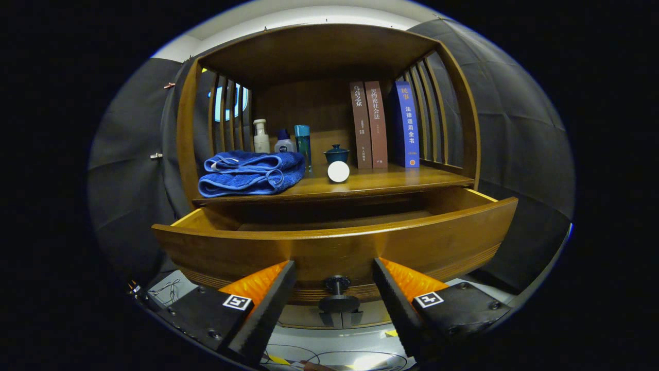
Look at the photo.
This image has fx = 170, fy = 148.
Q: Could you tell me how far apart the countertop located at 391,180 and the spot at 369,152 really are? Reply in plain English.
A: Roughly 16.3 centimetres.
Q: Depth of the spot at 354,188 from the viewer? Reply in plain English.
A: It's 24.6 centimetres away.
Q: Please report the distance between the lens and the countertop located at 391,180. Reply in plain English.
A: It's 27.5 centimetres away.
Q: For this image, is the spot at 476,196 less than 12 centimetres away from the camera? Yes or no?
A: No.
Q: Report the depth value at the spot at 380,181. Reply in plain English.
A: Estimated at 27.7 centimetres.
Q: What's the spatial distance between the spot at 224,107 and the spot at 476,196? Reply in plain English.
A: Looks like 61.0 centimetres.
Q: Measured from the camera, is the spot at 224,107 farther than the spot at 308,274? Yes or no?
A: Yes.
